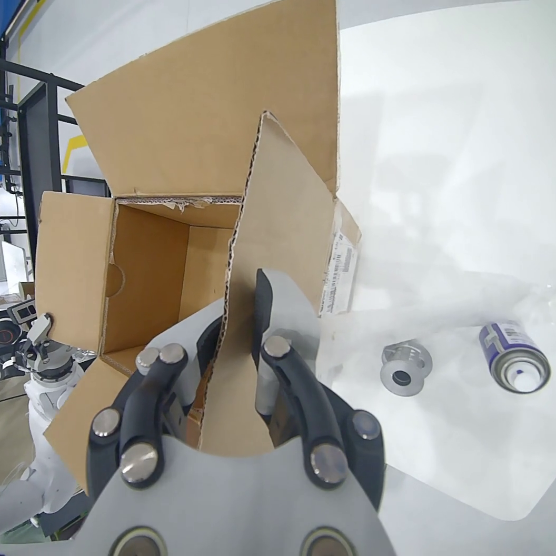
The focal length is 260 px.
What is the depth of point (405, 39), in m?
0.28
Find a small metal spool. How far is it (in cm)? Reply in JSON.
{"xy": [408, 364], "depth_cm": 29.2}
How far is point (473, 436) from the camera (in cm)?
30.6
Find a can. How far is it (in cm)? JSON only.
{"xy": [518, 365], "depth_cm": 20.0}
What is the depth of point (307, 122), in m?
0.16
